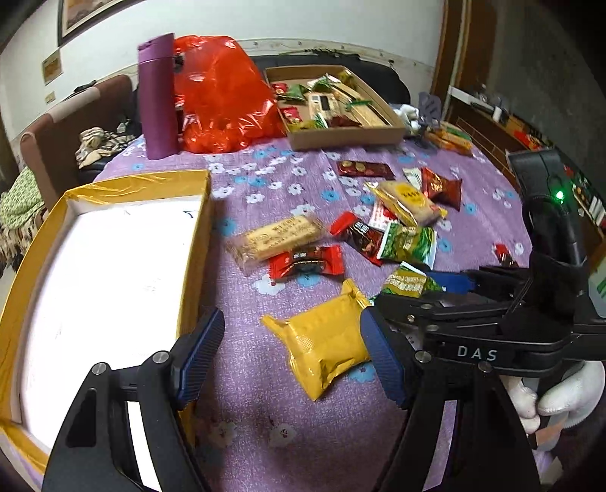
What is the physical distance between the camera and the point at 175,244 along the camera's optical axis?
0.21 m

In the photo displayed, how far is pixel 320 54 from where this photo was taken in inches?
45.73

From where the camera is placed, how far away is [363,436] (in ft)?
0.38

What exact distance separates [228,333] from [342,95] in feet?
1.53

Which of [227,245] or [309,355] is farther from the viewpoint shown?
[227,245]

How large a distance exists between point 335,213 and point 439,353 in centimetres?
19.1

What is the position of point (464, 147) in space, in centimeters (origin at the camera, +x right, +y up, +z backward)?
(40.5, 23.6, -39.6)

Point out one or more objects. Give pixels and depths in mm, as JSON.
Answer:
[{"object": "yellow pouch", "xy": [325, 340], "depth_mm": 136}, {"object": "gold-rimmed box", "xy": [197, 242], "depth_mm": 176}]

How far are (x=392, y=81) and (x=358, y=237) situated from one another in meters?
1.57

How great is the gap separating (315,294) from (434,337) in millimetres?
111

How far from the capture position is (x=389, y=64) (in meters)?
1.12

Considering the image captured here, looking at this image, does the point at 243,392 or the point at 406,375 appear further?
the point at 243,392

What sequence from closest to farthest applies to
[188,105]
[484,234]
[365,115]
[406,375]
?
[406,375]
[484,234]
[188,105]
[365,115]

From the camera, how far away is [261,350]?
0.16m

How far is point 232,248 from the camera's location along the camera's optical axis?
215 millimetres

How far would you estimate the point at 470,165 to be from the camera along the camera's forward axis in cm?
38.0

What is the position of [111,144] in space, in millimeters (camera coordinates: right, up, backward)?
(-1004, 584, -919)

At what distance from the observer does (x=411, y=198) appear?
0.24 meters
